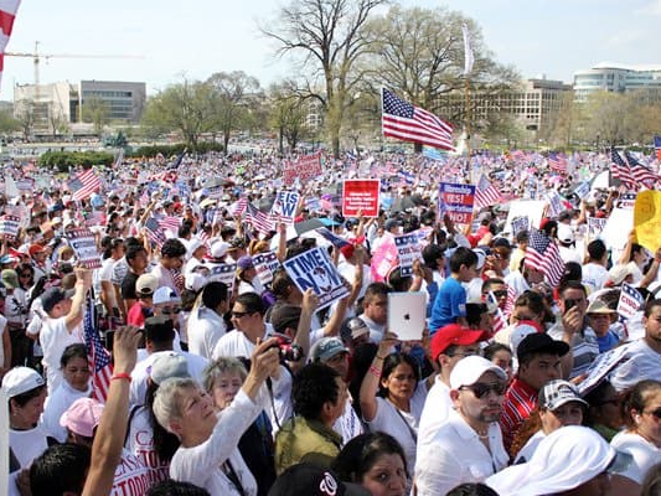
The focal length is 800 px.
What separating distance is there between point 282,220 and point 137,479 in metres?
8.20

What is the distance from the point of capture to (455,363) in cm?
440

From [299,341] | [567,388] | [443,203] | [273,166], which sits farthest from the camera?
[273,166]

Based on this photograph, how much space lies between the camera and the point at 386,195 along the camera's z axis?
22.4 meters

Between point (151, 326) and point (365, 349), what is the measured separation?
1.48m

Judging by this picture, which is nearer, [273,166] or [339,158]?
[273,166]

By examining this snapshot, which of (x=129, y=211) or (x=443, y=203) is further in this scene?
(x=129, y=211)

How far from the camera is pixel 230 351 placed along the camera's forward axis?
5.69m

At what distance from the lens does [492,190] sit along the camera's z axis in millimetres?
16165

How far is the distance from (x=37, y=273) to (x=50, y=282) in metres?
1.42

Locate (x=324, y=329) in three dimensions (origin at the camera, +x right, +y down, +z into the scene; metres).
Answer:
(-0.05, 0.61, 6.08)

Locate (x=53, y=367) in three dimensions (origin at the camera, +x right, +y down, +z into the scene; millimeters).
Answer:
(-2179, 943, 6355)

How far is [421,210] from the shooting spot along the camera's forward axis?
61.7 feet

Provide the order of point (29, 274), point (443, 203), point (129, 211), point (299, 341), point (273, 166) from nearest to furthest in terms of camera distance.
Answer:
point (299, 341) → point (29, 274) → point (443, 203) → point (129, 211) → point (273, 166)

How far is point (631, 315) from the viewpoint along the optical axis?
7064mm

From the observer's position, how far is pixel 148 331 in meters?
5.55

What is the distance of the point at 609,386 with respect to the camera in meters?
4.60

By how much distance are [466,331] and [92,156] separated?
61.2m

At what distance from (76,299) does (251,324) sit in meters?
1.59

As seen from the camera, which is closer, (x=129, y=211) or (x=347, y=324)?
(x=347, y=324)

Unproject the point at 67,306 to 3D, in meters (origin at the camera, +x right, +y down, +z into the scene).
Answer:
(-2.24, 0.50, 6.88)

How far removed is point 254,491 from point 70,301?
3.76 m

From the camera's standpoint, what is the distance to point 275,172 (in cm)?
4305
